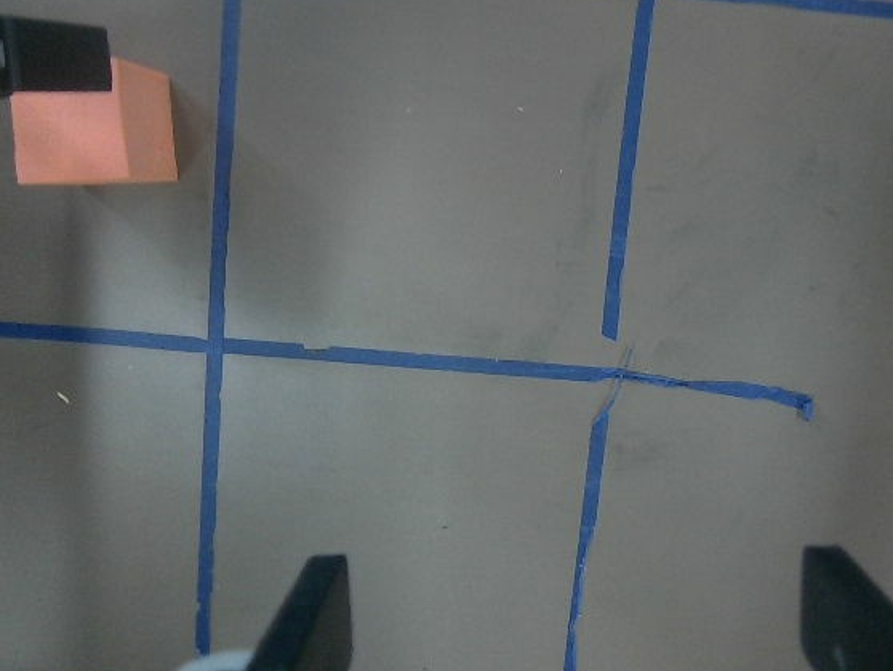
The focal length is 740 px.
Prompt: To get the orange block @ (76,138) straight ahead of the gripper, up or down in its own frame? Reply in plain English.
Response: In gripper coordinates, the vertical direction toward the orange block @ (76,138) is up.

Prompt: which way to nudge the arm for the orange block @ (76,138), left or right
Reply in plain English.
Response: With respect to the fingers, the orange block @ (76,138) is located on the left.

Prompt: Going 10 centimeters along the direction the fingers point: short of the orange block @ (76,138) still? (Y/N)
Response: Y

